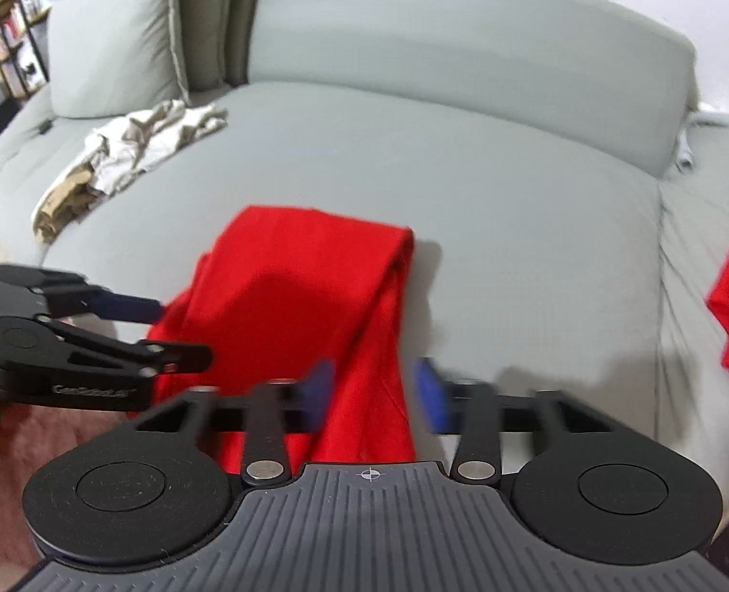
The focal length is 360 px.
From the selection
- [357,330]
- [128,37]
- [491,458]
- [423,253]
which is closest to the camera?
[491,458]

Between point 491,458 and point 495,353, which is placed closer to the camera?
point 491,458

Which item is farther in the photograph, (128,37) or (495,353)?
(128,37)

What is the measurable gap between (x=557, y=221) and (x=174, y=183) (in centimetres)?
48.8

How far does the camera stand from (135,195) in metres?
0.429

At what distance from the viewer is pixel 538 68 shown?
422mm

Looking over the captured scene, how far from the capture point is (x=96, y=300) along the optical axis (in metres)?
0.184

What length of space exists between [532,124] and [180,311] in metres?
0.542

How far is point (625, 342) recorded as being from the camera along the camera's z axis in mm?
260

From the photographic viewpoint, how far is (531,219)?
350mm

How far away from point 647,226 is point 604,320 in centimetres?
18.1

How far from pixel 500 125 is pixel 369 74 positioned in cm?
26.1

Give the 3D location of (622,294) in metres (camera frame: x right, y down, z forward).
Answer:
(0.253, 0.000, 0.288)

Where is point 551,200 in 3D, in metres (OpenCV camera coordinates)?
(0.216, -0.110, 0.367)

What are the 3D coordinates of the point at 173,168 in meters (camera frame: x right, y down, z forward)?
(-0.288, -0.190, 0.463)

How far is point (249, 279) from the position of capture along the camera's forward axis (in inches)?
10.57

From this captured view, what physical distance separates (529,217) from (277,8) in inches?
26.11

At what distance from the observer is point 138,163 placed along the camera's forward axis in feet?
1.529

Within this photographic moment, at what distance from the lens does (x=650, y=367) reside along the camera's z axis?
0.244 m

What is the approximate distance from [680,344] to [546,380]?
155 millimetres

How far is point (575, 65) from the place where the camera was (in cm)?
38.9

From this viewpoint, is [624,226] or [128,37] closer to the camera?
[624,226]

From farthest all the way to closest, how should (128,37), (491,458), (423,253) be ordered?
(128,37), (423,253), (491,458)
